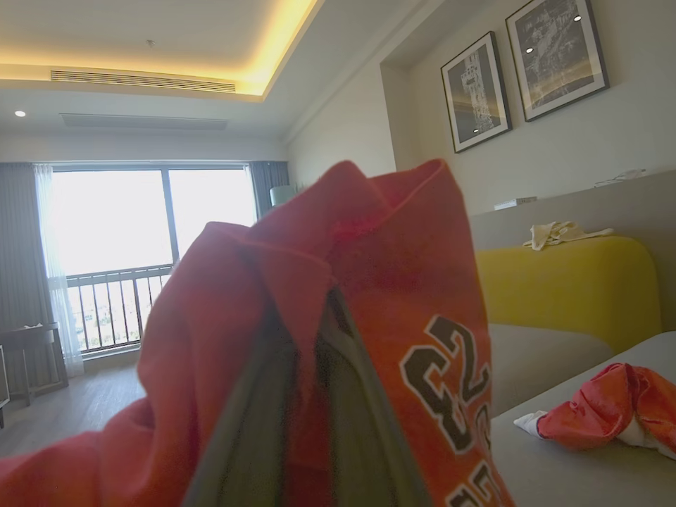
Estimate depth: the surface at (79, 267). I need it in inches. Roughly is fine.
115

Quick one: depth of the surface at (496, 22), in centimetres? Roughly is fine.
190

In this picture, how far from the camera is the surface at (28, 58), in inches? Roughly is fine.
85

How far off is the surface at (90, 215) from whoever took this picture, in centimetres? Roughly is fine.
299

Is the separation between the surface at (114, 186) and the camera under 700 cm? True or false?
True

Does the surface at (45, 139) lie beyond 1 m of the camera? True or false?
True

